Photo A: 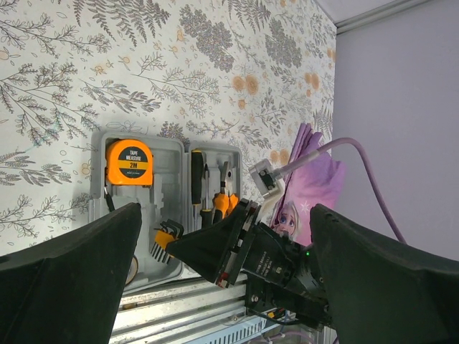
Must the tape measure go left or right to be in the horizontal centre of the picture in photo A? Right
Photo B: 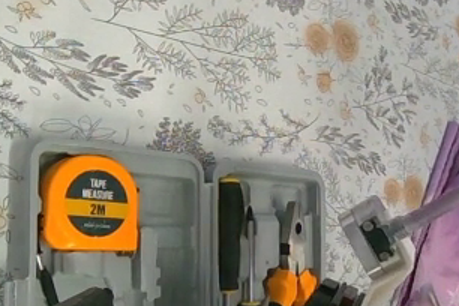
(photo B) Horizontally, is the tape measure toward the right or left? Left
